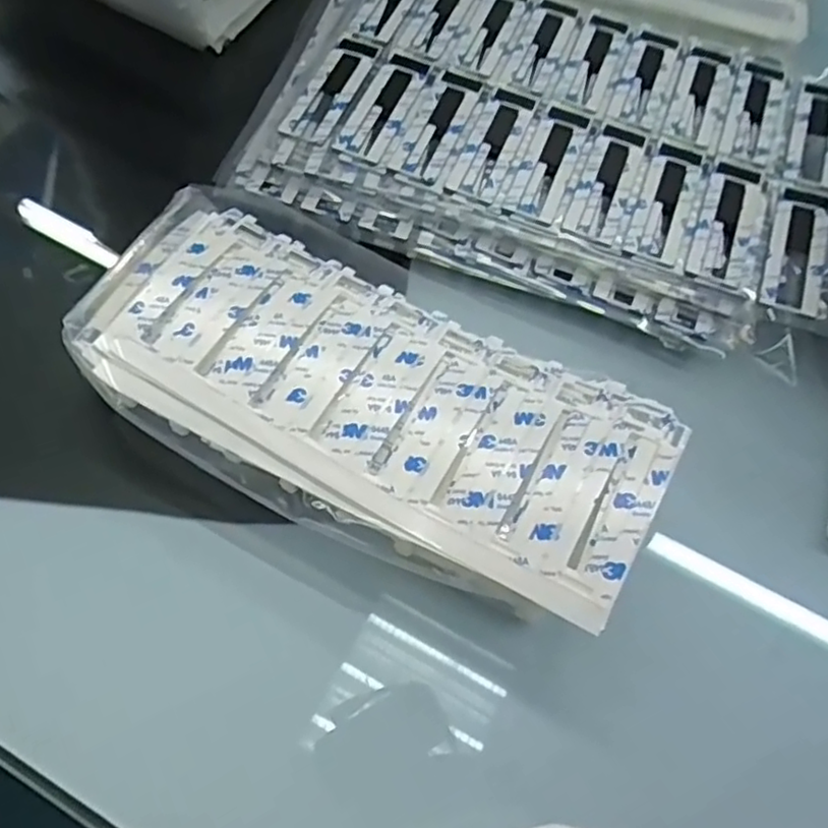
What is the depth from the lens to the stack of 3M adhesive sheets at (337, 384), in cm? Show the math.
Opposite edges: (107, 273), (638, 554)
Actual span across the view ≈ 26.2 cm
Span in the image = sqrt((638 - 107)^2 + (554 - 273)^2) = 601 px
Focal length ≈ 690 px
Distance from the camera = focal length * actual span / span in the image = 690 * 26.2 / 601 = 30.1 cm
